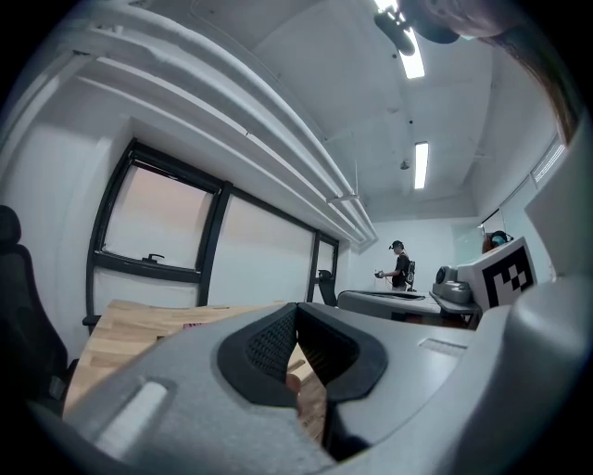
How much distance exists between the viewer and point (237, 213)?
4.510 ft

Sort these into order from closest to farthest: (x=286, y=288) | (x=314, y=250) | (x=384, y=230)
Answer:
(x=286, y=288), (x=314, y=250), (x=384, y=230)

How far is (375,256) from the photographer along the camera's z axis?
129.49 inches

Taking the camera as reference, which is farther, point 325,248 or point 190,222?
point 325,248

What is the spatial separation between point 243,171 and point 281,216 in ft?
2.751

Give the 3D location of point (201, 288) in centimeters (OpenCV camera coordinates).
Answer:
(-78.5, 44.5, 99.3)

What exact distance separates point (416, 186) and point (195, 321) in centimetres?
356.6

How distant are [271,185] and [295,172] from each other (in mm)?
276

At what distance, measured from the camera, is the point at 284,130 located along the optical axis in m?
0.929

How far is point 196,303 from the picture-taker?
100.6 centimetres

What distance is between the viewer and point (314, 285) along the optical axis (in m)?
2.310

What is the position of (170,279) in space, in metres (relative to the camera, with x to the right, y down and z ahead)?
(-0.982, 0.345, 0.845)

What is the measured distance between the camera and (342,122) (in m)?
1.755

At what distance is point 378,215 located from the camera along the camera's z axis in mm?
3554

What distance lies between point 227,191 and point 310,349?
1384 millimetres

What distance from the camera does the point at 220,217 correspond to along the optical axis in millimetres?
1149

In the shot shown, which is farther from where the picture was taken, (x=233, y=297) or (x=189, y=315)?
(x=233, y=297)

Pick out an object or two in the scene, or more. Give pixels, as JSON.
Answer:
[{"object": "person", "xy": [401, 269]}]
